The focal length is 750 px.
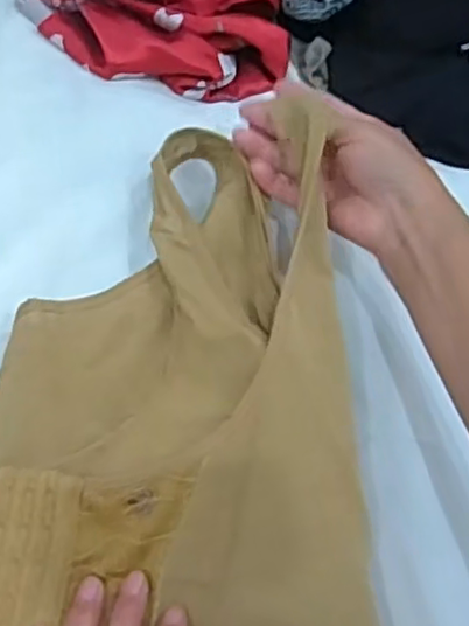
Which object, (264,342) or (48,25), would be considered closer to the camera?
(264,342)

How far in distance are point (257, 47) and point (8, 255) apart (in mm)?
259

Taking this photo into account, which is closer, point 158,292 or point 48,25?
point 158,292

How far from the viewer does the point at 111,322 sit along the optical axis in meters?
0.44

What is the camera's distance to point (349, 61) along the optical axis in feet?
1.94

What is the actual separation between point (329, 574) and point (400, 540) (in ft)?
0.20

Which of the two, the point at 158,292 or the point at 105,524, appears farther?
the point at 158,292

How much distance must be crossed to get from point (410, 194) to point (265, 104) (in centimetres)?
12.1

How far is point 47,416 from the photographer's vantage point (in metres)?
0.41

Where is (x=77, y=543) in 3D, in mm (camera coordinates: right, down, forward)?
(-83, 119, 403)

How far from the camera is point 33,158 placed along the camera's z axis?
1.706 feet

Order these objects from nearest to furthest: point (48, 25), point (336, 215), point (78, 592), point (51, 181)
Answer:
point (78, 592)
point (336, 215)
point (51, 181)
point (48, 25)

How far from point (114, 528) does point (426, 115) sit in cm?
36.9

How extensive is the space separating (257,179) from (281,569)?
236 millimetres

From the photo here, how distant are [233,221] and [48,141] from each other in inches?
6.15

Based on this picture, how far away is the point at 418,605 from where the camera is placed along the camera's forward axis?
1.379 ft

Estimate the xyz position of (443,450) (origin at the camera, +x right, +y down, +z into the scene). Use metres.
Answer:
(0.118, 0.076, 0.455)

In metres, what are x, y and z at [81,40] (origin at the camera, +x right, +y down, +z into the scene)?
(-0.127, -0.226, 0.591)

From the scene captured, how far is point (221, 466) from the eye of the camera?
0.41m

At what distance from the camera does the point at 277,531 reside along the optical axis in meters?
0.39

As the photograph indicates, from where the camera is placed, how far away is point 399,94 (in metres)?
0.56

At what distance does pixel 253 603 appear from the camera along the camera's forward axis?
385 millimetres

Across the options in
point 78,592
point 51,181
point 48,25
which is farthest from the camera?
point 48,25
